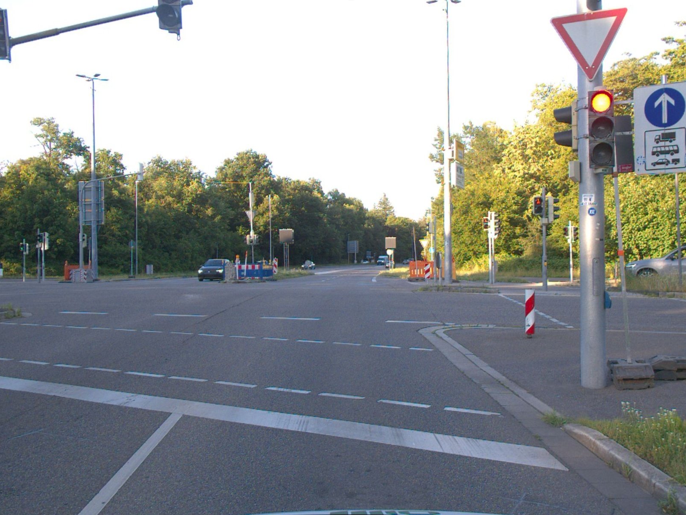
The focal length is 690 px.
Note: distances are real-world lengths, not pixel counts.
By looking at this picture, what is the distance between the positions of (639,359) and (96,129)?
49001 mm

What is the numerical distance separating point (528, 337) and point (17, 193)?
75218 mm

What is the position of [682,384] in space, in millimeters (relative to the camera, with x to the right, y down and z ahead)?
(3755, 1337, 7628)

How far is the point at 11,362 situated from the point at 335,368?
4622 mm

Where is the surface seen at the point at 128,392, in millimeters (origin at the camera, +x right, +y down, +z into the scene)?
(-2383, 1419, 7709)

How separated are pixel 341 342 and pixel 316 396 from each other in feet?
13.8

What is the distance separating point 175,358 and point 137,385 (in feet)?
6.90

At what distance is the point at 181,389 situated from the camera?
25.8 feet

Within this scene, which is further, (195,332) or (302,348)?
(195,332)

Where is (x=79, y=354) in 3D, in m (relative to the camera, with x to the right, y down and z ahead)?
(-3.98, 1.40, 10.50)

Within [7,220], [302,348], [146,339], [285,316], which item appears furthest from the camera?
[7,220]

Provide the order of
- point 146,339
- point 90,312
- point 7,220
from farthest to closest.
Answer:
point 7,220, point 90,312, point 146,339

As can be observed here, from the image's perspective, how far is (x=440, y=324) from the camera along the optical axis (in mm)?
14361

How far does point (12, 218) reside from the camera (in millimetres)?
67100

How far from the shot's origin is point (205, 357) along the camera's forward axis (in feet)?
33.3

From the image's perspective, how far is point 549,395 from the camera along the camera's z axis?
24.3ft

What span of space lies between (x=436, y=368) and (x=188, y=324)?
7.44 metres

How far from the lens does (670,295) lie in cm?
1998

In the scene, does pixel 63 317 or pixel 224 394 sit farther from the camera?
pixel 63 317

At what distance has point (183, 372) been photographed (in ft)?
28.9

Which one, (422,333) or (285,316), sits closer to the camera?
(422,333)

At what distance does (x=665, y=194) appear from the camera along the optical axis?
42733 mm

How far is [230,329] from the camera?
13766 mm
